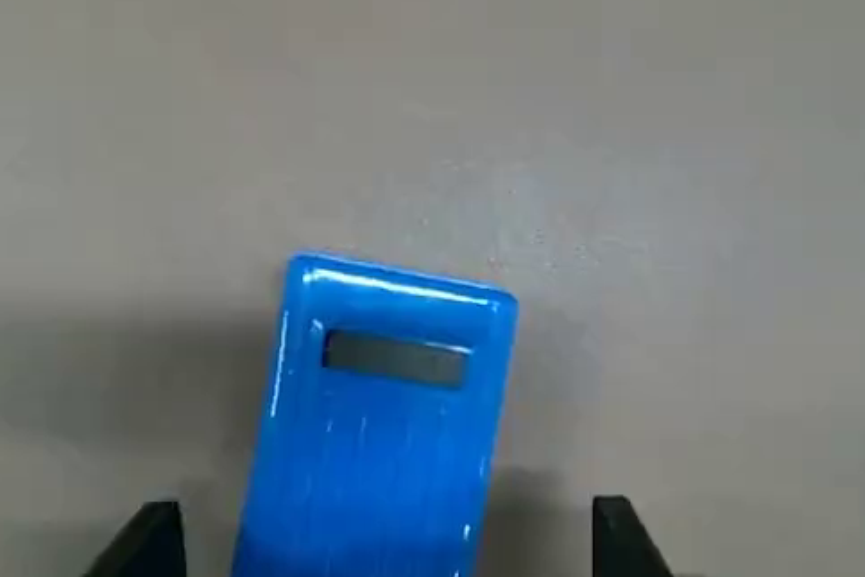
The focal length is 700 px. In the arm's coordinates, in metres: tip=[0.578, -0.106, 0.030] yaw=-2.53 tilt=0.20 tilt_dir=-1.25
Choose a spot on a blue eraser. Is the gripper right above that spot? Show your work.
Blue eraser: pixel (351, 570)
Spot straight below the gripper: (394, 504)
Error right in the image ≈ -0.009 m
Error up in the image ≈ -0.012 m
Image right, in the arm's axes = (cos(yaw), sin(yaw)) = (cos(-2.53), sin(-2.53)) = (-0.819, -0.574)
Image up, in the arm's axes = (-sin(yaw), cos(yaw)) = (0.574, -0.819)
Move = error right * image right + error up * image up = -0.009 * (-0.819, -0.574) + (-0.012) * (0.574, -0.819) = (0.000, 0.015) m
Target = tip + move = (0.578, -0.106) + (0.000, 0.015) = (0.578, -0.091) m
Distance to move = sqrt(0.000^2 + 0.015^2) = 0.015 m
Lined up (within 0.02 m)? 0.015 < 0.02, so yes
